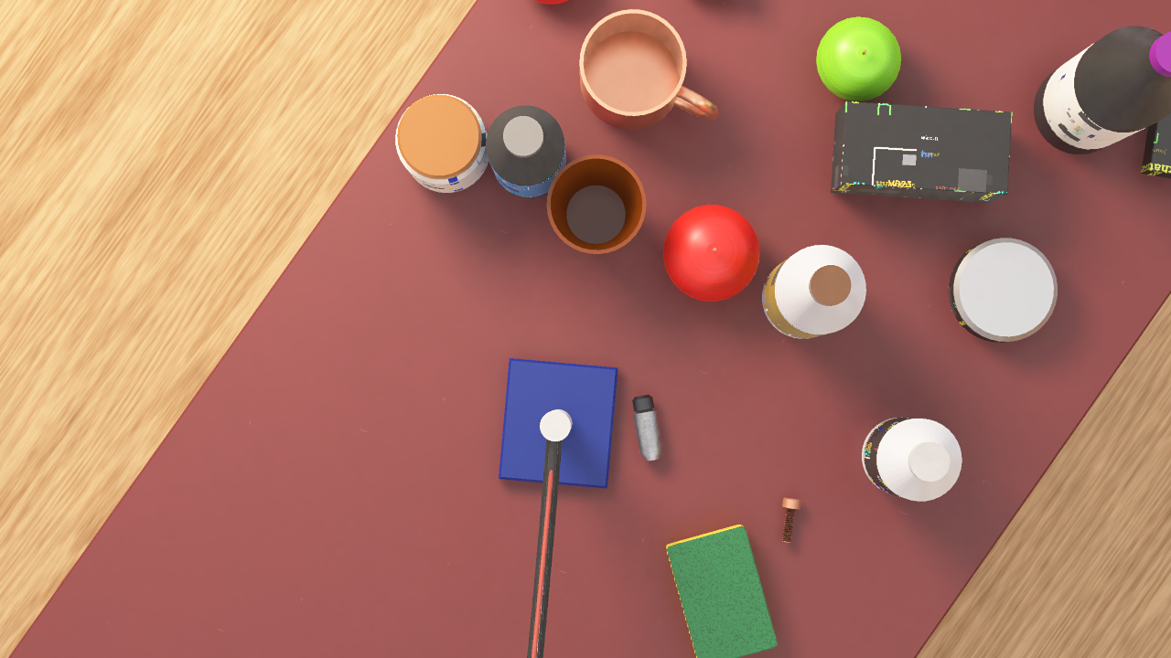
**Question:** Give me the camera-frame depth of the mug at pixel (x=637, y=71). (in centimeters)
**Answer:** 180 cm, roughly.

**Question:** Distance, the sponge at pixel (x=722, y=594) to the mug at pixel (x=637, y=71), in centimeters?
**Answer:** Close to 44 cm.

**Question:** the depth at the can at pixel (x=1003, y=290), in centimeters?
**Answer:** About 177 cm from the camera.

